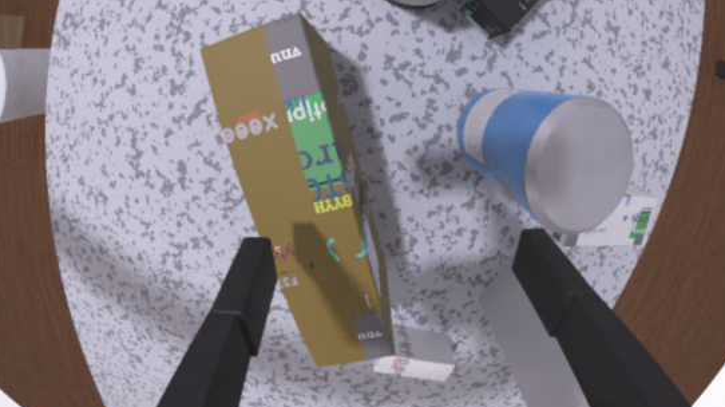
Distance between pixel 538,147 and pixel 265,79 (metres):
0.118
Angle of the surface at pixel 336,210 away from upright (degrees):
90
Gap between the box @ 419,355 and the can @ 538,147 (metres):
0.159
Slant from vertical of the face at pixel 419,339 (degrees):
0
